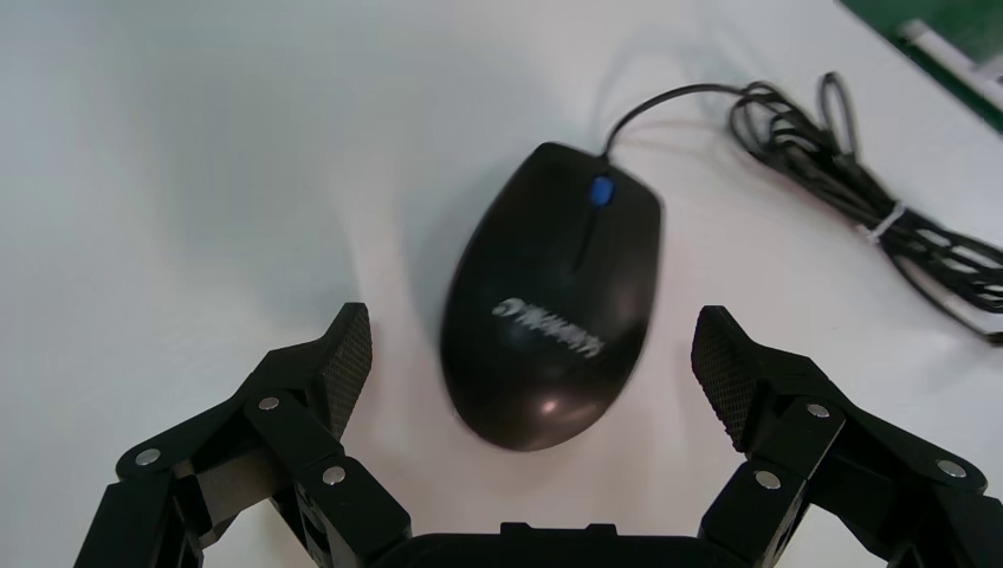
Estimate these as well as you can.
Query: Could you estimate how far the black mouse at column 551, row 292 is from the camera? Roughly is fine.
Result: 14 centimetres.
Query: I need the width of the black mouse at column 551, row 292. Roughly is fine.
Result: 6 centimetres.
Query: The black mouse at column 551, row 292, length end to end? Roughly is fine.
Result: 10 centimetres.
